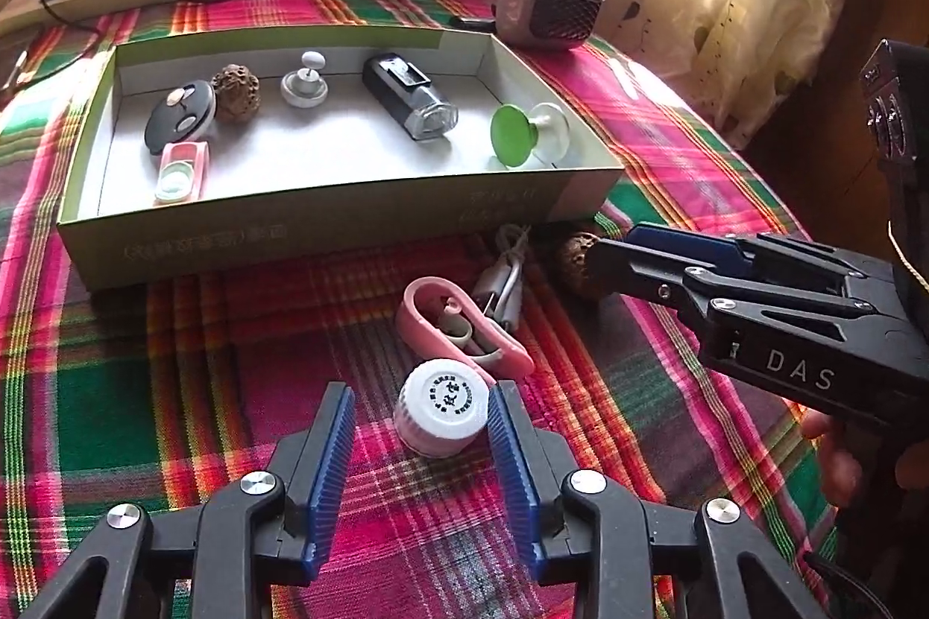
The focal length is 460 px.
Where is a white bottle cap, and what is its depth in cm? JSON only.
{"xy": [442, 398], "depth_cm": 12.9}
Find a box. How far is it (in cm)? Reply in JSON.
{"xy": [351, 156], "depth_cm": 21.7}
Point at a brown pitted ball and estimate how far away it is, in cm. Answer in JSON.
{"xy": [235, 86], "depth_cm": 19.4}
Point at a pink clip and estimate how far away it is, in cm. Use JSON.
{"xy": [429, 297], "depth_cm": 15.7}
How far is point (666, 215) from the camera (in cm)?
25.5
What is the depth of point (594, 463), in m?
0.14
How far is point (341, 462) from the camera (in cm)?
9.5
